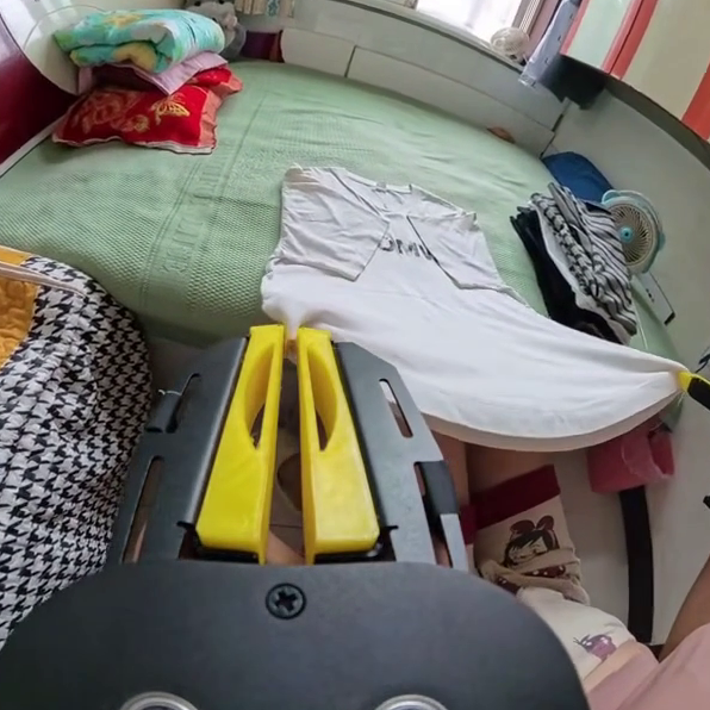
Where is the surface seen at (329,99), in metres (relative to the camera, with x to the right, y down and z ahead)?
(-0.064, -1.089, 1.197)

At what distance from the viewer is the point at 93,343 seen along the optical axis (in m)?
0.444

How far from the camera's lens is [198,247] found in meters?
0.538

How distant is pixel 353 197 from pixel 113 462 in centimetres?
76.5

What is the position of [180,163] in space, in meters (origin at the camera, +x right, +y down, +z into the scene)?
(-0.398, -0.461, 0.649)

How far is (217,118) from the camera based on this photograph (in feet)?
2.734

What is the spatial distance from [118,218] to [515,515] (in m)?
0.883

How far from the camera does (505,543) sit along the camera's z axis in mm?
490

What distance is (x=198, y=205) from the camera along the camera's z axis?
595 millimetres

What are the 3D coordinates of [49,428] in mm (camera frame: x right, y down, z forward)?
(-432, 111, 344)

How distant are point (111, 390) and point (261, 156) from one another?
67.4cm

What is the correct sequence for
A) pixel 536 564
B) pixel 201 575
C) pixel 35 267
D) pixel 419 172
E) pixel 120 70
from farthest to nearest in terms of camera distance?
pixel 419 172
pixel 120 70
pixel 536 564
pixel 35 267
pixel 201 575

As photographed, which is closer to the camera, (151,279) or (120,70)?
(151,279)

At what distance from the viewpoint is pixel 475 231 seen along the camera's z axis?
87.5cm

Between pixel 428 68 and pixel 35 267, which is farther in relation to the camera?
pixel 428 68

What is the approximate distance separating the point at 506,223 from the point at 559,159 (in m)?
1.380

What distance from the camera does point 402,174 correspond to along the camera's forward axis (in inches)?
35.97

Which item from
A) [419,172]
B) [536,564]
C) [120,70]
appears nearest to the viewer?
[536,564]

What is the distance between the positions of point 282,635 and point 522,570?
59.5 centimetres

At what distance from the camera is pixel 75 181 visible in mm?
504

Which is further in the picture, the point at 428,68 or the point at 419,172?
the point at 428,68

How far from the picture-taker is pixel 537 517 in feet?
1.592

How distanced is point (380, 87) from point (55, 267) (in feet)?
6.387
